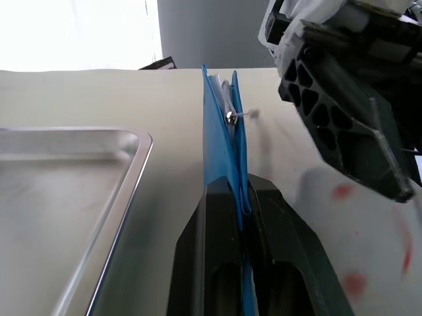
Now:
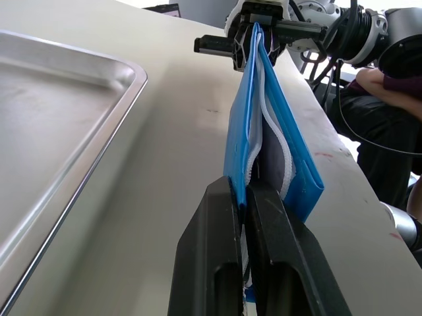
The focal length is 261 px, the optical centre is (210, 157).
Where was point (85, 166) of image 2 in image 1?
[97, 269]
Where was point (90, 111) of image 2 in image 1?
[99, 192]
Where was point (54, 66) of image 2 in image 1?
[57, 150]
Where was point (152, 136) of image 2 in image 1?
[170, 205]
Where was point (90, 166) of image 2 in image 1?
[103, 268]
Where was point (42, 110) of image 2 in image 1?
[48, 203]
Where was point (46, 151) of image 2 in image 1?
[54, 255]
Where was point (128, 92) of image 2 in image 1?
[135, 161]
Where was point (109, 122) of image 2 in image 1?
[119, 203]
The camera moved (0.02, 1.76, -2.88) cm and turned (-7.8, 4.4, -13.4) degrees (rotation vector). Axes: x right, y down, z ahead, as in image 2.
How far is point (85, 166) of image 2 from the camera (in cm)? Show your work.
Match in image 1: (97, 269)
Lens distortion: small
Without the rotation = (97, 269) rotated by (7.8, -4.4, 13.4) degrees = (59, 202)
Disparity in y = 202 - 166 = 36 px
Pixels from centre = 202 - 157 = 45 px
Depth = (focal length * move down - pixels from centre * move ahead) / disparity = (261 * 1.76 - 45 * (-2.88)) / 36 = (459.36 - (-129.6)) / 36 = 588.96 / 36 = 16.4 cm
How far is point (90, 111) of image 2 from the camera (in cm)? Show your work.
Match in image 1: (99, 192)
Lens distortion: small
Without the rotation = (99, 192) rotated by (7.8, -4.4, 13.4) degrees = (74, 127)
Disparity in x = 74 - 90 = -16 px
Pixels from centre = 74 - 210 = -136 px
Depth = (focal length * move right - pixels from centre * move ahead) / disparity = (261 * 0.02 - (-136) * (-2.88)) / (-16) = (5.22 - 391.68) / (-16) = -386.46 / (-16) = 24.2 cm
